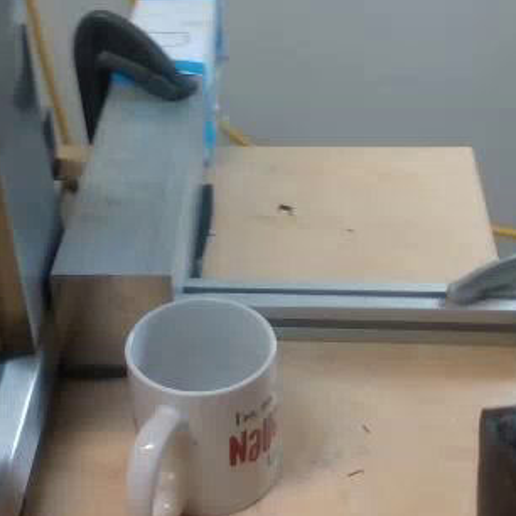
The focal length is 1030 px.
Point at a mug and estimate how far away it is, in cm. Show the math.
Location: (199, 353)
Endpoints: (201, 297), (204, 515)
Apparent size = √((204 - 201)² + (515 - 297)²) = 218 px
True size ≈ 12.1 cm
Depth = focal length · true size / apparent size = 1030 · 12.1 / 218 = 57.2 cm
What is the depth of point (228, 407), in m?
0.527
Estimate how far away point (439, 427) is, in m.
0.624
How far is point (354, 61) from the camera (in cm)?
135.8
